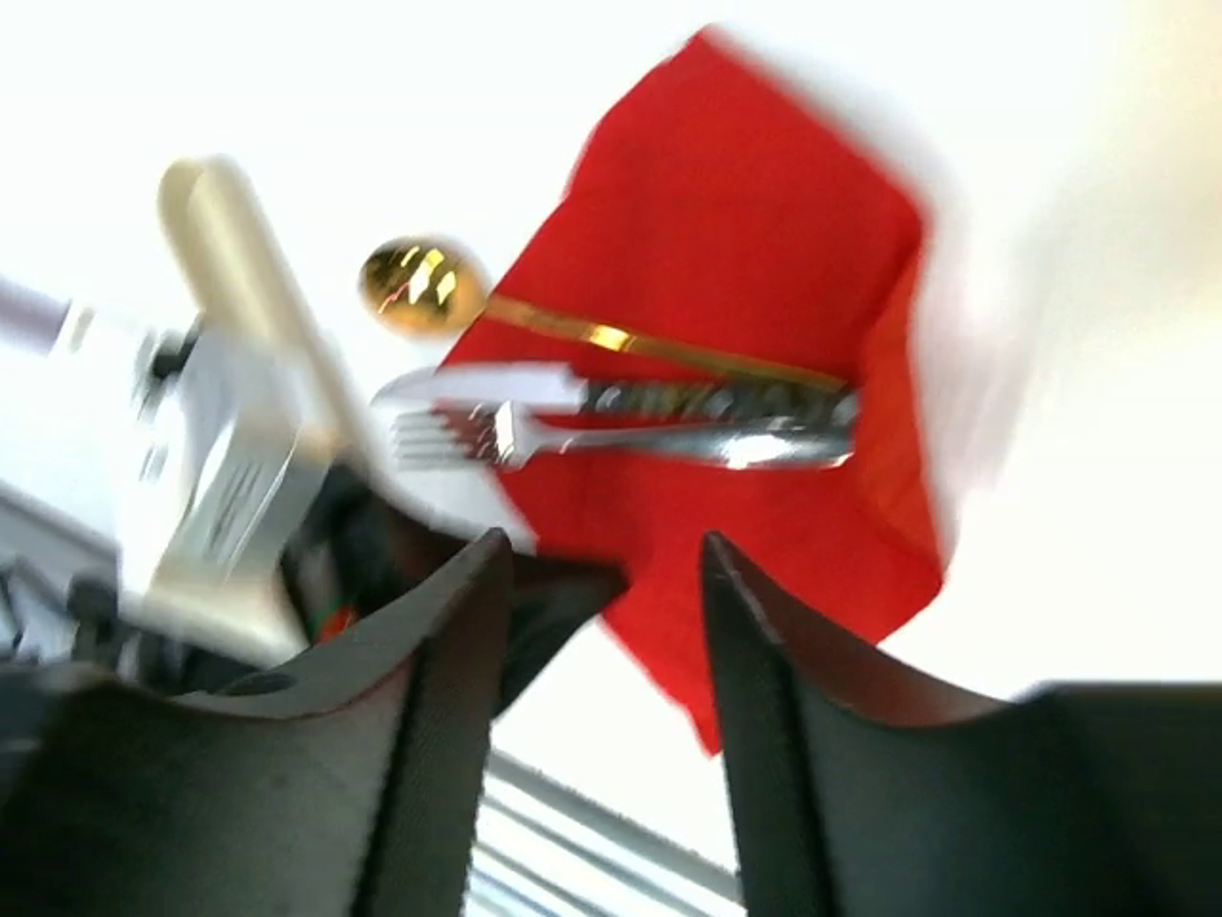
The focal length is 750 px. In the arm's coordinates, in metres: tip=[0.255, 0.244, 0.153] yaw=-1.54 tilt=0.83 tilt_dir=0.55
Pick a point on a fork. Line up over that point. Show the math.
Fork: at (493, 434)
Spot straight below the gripper: (788, 448)
Gap right in the image ≈ -0.131 m
Gap up in the image ≈ -0.005 m
Image right, in the arm's axes = (cos(yaw), sin(yaw)) = (cos(-1.54), sin(-1.54)) = (0.031, -1.000)
Image up, in the arm's axes = (-sin(yaw), cos(yaw)) = (1.000, 0.031)
Move = gap right × image right + gap up × image up = -0.131 × (0.031, -1.000) + (-0.005) × (1.000, 0.031) = (-0.009, 0.131) m
New position = tip + move = (0.255, 0.244) + (-0.009, 0.131) = (0.246, 0.375) m
Distance to move = √((-0.009)² + 0.131²) = 0.131 m
Lined up already (within 0.02 m)? 0.131 ≥ 0.02, so no
